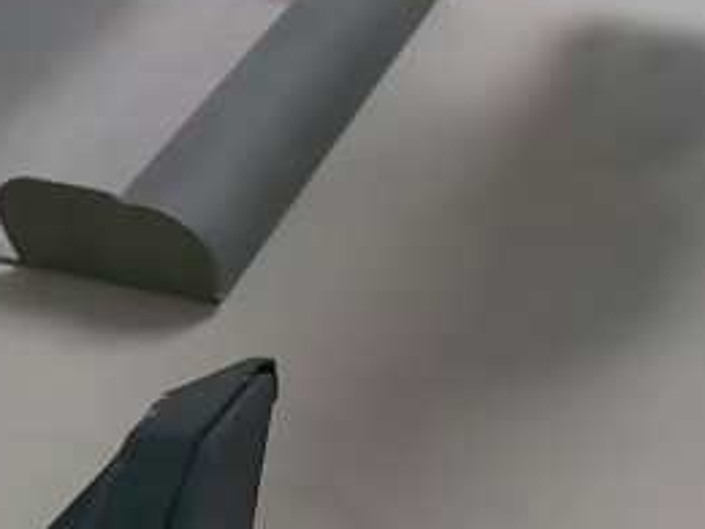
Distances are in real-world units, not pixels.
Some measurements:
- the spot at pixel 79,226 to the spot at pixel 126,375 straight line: 38mm
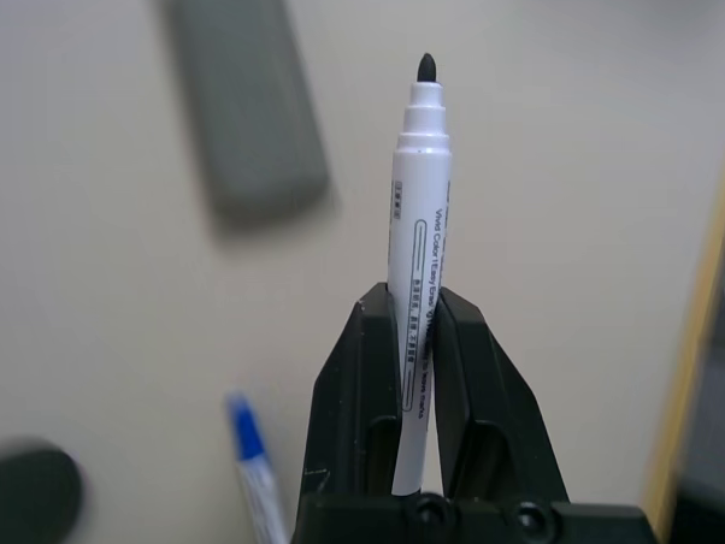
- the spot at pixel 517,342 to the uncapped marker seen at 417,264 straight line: 151mm
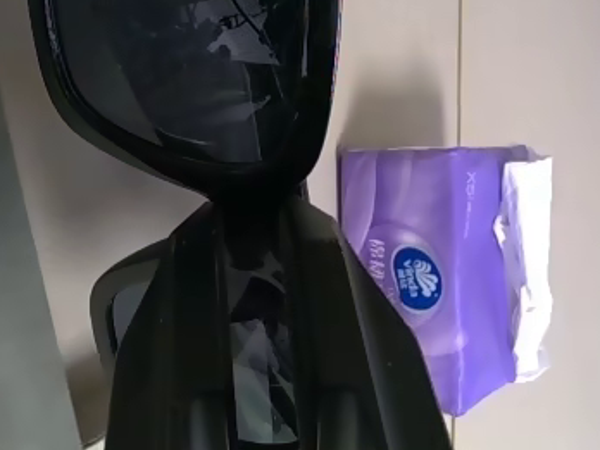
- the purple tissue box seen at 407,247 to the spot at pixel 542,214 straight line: 67mm
